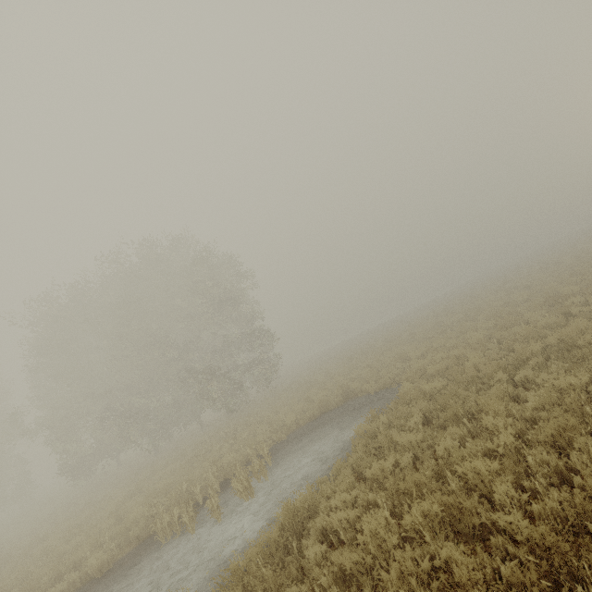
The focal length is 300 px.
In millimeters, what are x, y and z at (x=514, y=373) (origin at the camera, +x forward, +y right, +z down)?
(8016, 5924, 2092)

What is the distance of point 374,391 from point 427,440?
22.7 feet

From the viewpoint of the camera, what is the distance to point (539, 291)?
57.2 ft

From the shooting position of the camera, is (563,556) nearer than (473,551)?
Yes

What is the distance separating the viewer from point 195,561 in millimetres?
7211

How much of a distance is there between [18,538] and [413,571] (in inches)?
981

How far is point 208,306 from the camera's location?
74.3 ft

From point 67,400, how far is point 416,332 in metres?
28.0

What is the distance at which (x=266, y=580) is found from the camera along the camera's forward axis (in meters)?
4.50

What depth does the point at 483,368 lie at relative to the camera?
8.55 meters

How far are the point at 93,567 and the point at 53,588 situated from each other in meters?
1.04

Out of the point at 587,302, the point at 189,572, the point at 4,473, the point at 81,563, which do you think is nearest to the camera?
the point at 189,572

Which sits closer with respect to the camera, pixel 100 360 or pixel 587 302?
pixel 587 302

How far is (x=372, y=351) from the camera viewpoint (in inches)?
885

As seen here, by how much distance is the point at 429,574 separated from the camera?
3875 mm

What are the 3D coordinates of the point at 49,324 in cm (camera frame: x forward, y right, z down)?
(2256, -1879, 215)

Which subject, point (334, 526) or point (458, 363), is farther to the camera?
point (458, 363)

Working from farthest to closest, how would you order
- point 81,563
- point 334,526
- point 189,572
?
point 81,563
point 189,572
point 334,526

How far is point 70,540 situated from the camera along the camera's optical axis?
1201 centimetres

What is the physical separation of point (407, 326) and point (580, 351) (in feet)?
72.5

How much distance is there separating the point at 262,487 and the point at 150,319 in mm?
19275

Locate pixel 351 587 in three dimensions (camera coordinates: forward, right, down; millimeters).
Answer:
(4246, 790, 4186)

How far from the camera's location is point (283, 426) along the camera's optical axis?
15367 mm
